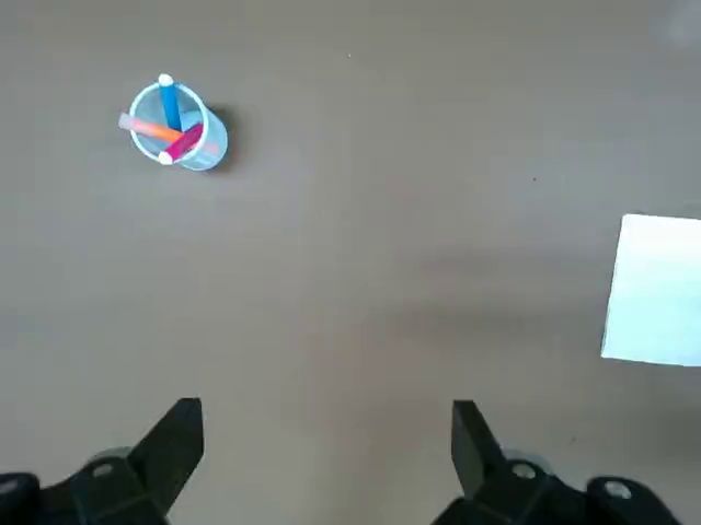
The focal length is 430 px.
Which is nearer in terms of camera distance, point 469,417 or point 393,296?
point 469,417

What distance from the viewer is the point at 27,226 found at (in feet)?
1.94

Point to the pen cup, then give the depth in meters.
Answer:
[173,126], 0.515 meters

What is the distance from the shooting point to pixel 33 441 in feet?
2.07

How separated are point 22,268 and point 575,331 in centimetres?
79.9

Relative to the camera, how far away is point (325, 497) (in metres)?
0.65

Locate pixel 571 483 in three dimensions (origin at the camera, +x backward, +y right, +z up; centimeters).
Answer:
(-64.3, 33.4, -33.0)

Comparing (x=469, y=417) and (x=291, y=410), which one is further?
(x=291, y=410)

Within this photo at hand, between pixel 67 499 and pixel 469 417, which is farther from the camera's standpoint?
pixel 469 417

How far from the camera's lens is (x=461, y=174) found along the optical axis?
587 millimetres

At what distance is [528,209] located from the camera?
59.4 cm

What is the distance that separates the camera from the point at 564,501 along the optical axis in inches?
3.65

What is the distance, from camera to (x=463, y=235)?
23.53 inches

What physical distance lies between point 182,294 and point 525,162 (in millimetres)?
516

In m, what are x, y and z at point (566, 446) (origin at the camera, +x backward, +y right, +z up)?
(-0.637, 0.324, -0.270)

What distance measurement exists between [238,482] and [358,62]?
0.63 meters

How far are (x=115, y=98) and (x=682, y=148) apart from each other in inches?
30.75

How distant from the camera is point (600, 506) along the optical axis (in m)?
0.09
